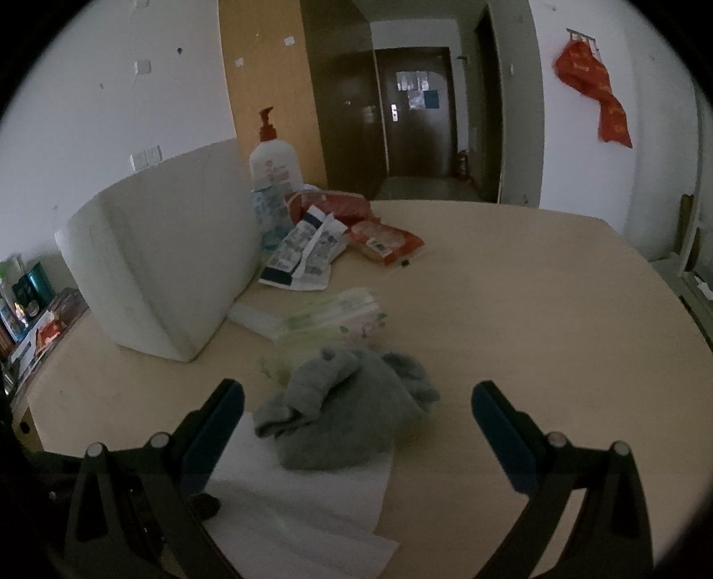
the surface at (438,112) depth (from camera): 2913 millimeters
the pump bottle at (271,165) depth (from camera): 355 millimeters
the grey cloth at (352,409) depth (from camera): 130 millimeters
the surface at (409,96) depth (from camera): 2860 millimeters
